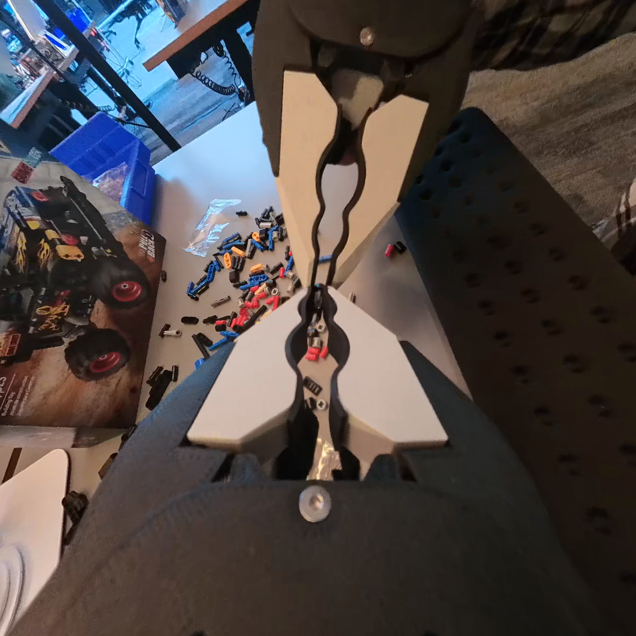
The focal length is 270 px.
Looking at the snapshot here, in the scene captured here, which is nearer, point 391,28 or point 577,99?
point 391,28

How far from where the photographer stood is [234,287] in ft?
0.96

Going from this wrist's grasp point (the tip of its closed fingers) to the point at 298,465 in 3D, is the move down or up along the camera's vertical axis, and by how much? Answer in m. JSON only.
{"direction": "down", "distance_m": 0.120}

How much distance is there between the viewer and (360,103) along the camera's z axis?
0.14 m

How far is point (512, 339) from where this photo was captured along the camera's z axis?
6.13 inches

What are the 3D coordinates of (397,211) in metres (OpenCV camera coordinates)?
(0.070, -0.093, 0.233)

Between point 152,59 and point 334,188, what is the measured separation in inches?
57.77

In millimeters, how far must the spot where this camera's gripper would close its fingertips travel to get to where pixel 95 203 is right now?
315

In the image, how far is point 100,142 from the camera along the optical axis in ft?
1.48

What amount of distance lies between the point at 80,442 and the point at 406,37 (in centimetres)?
39.1

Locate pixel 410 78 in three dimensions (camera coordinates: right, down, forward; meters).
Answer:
(0.039, -0.102, 0.113)

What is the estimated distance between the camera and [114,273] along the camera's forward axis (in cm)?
29.9

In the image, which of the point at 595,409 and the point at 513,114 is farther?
the point at 513,114

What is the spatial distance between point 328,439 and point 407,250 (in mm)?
165

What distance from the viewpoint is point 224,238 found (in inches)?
13.23

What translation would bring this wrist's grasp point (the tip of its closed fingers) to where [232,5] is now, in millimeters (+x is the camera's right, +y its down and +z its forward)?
(-323, -1166, 856)

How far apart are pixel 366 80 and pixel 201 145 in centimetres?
45.2

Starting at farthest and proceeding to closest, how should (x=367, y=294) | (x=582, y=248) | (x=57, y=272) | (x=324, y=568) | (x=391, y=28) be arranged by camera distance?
(x=57, y=272) > (x=367, y=294) > (x=582, y=248) > (x=391, y=28) > (x=324, y=568)

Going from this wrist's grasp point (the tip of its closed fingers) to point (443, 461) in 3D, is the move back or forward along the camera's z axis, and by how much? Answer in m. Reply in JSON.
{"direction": "back", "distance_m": 0.092}

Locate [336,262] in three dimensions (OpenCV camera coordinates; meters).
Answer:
(0.010, -0.030, 0.145)

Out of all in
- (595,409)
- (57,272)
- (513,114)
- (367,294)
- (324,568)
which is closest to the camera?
(324,568)

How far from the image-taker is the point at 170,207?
1.387 ft

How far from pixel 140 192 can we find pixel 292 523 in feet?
1.63

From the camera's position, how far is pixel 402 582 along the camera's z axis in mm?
40

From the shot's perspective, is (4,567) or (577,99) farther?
(577,99)

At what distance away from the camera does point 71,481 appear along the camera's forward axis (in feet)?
0.90

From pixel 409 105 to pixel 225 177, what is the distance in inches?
13.71
